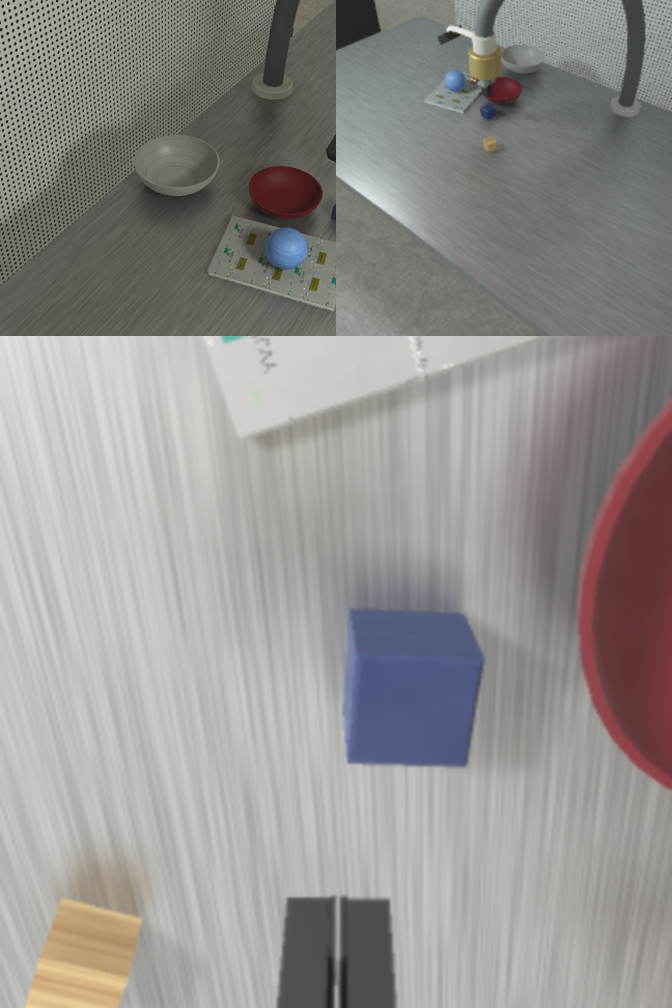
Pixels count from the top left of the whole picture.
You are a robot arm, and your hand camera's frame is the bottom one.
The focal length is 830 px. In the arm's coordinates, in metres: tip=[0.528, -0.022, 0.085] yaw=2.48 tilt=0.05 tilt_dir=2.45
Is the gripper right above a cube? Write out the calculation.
Cube: pixel (411, 687)
Going straight down, the gripper lands at: (325, 710)
Error right in the image ≈ 0.019 m
Error up in the image ≈ 0.024 m
Image right, in the arm's axes = (cos(yaw), sin(yaw)) = (cos(2.48), sin(2.48)) = (-0.789, 0.614)
Image up, in the arm's axes = (-sin(yaw), cos(yaw)) = (-0.614, -0.789)
Move = error right · image right + error up · image up = 0.019 · (-0.789, 0.614) + 0.024 · (-0.614, -0.789) = (-0.030, -0.007) m
New position = tip + move = (0.528, -0.022) + (-0.030, -0.007) = (0.498, -0.029) m
Length of the move = √((-0.030)² + (-0.007)²) = 0.031 m
Lined up (within 0.02 m)? 0.031 ≥ 0.02, so no
